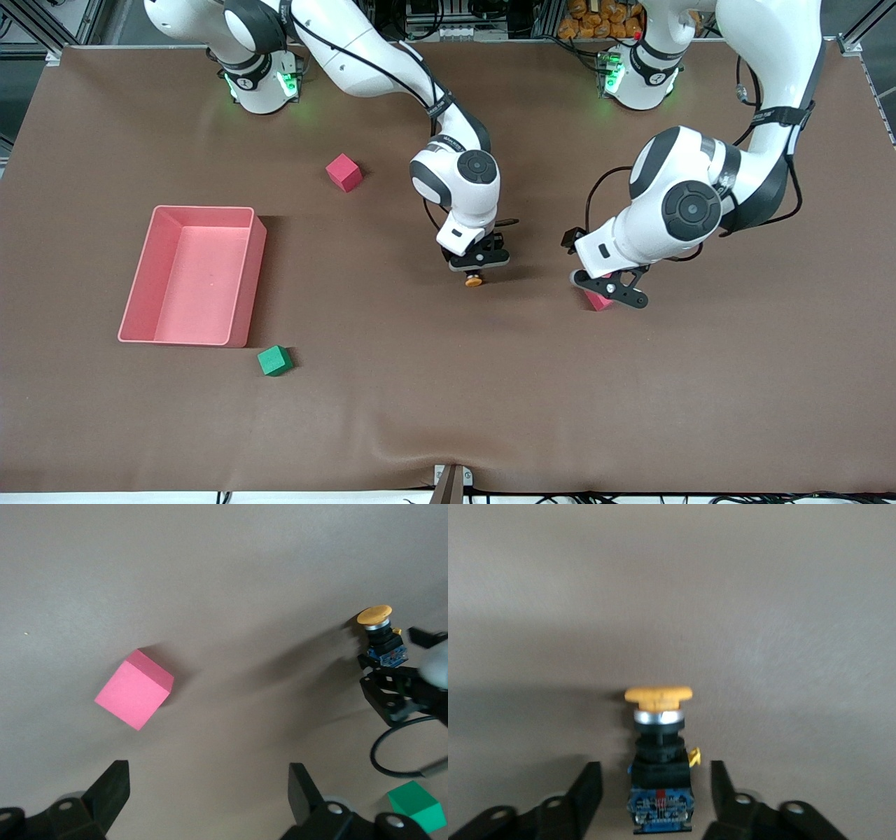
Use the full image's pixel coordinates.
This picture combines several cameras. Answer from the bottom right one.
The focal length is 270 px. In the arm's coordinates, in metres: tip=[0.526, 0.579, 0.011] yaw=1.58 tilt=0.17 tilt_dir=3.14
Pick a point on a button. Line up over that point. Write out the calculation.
Button: at (659, 773)
Where the gripper would land: (656, 771)
Offset right in the picture ~ 0.003 m
Offset up in the picture ~ 0.004 m
Picture right, in the arm's axes = (cos(yaw), sin(yaw)) = (cos(1.58), sin(1.58)) = (-0.009, 1.000)
Picture up, in the arm's axes = (-sin(yaw), cos(yaw)) = (-1.000, -0.009)
Move = offset right * picture right + offset up * picture up = 0.003 * (-0.009, 1.000) + 0.004 * (-1.000, -0.009) = (-0.004, 0.003) m
New position = tip + move = (0.526, 0.579) + (-0.004, 0.003) = (0.522, 0.582) m
Distance to move = sqrt((-0.004)**2 + 0.003**2) = 0.005 m
Lined up to begin with (within 0.02 m)? 0.005 < 0.02, so yes
